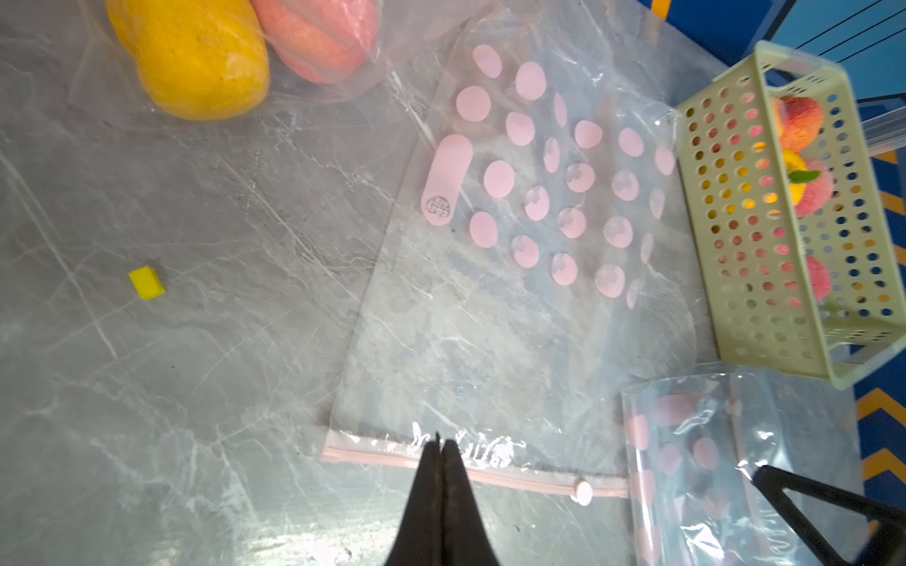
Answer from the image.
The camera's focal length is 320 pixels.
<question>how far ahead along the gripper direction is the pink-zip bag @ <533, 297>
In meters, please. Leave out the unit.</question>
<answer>0.160</answer>
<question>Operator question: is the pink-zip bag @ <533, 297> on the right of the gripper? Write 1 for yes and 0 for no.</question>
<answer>1</answer>
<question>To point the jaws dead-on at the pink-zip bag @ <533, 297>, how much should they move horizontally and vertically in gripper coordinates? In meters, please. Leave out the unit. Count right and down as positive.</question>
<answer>0.073, 0.042</answer>
